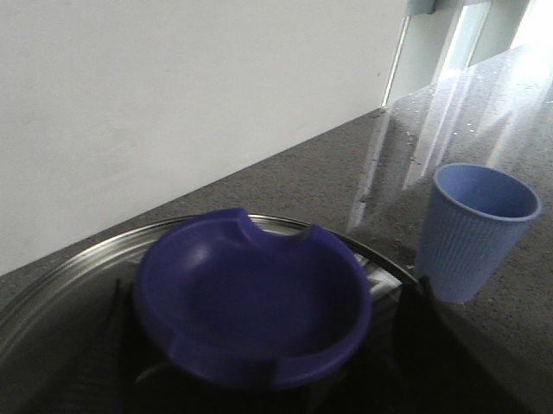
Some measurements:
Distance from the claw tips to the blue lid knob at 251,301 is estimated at 0.8 centimetres.
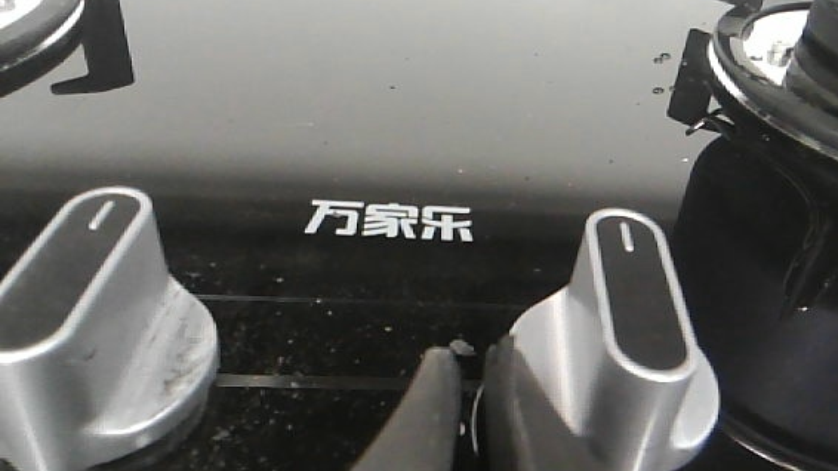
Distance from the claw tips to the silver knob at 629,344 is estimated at 2.8 centimetres.
